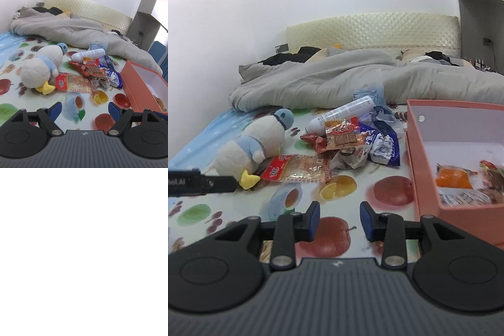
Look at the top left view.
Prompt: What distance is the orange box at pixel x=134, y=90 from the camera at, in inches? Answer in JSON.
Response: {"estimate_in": 15.2}

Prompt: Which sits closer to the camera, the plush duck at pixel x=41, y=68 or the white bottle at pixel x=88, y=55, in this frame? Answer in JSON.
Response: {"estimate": "plush duck"}

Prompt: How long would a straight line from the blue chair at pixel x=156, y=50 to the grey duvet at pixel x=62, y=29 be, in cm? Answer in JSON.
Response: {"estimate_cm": 180.2}

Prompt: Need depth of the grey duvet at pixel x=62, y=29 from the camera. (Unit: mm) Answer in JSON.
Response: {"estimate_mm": 584}

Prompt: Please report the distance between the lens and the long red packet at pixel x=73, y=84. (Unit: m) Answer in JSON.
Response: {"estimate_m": 0.381}

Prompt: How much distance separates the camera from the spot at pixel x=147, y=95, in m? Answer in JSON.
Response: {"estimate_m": 0.310}

